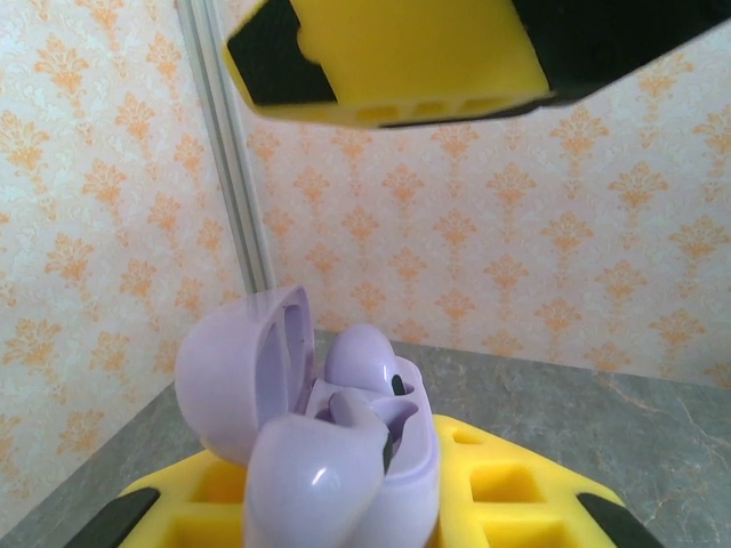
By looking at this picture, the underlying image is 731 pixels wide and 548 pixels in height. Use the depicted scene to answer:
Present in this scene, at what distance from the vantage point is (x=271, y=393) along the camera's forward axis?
0.201ft

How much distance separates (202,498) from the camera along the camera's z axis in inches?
2.48

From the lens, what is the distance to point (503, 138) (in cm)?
54.4

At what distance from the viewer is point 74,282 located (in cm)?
49.0

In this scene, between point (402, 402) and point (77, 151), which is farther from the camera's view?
point (77, 151)

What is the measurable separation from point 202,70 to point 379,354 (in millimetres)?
648

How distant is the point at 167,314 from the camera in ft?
2.030

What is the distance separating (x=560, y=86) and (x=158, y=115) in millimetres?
594

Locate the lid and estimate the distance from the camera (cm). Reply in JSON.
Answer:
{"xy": [240, 372], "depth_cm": 5.4}

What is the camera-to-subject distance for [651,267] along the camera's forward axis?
0.548 metres

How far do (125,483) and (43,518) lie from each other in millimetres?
76

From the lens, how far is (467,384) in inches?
22.38

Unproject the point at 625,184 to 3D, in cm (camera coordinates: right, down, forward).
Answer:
(30.8, -10.5, 51.7)

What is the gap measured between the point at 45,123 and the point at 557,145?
0.555 meters

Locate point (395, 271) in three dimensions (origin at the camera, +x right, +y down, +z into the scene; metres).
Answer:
(0.054, -0.006, 0.685)

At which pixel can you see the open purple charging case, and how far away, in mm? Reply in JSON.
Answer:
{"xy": [408, 494], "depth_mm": 53}

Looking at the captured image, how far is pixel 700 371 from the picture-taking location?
22.94 inches

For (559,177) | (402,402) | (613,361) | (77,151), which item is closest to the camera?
(402,402)

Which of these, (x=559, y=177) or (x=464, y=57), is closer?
(x=464, y=57)
